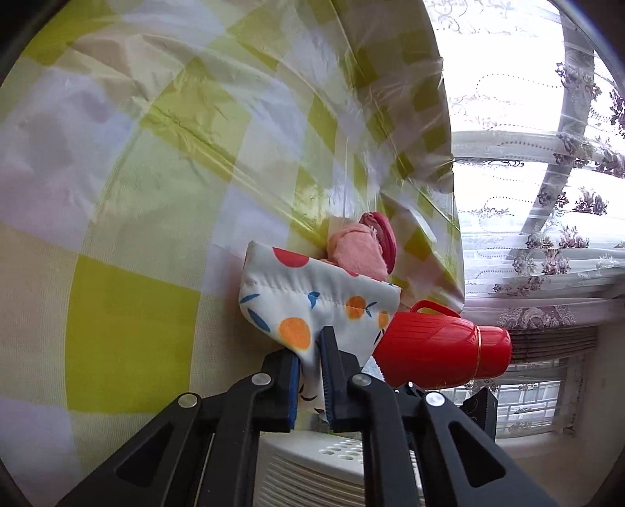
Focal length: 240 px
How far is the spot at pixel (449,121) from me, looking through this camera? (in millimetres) 346
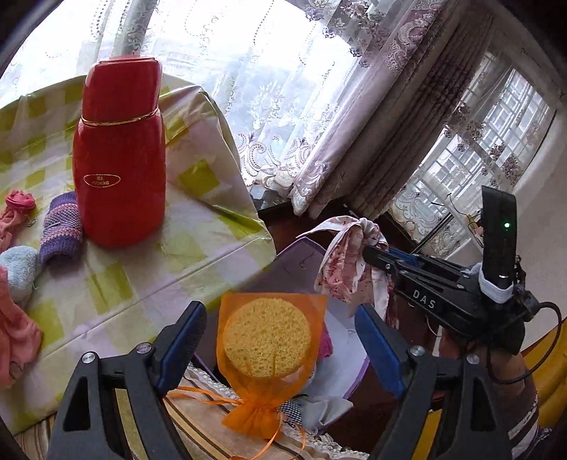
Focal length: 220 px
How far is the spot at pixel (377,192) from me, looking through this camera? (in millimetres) 1534
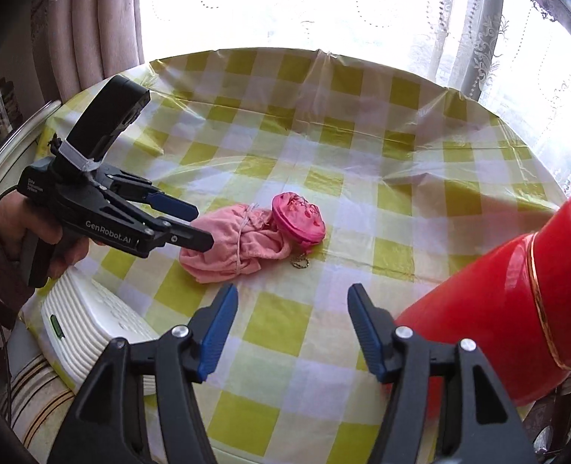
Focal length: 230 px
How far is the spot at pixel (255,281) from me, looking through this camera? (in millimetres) 247
